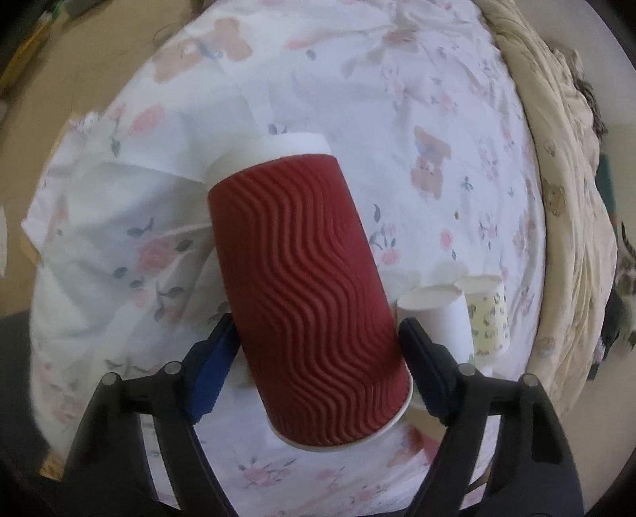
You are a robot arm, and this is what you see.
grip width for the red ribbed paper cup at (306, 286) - 2.4in
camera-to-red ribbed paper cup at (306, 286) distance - 3.1in
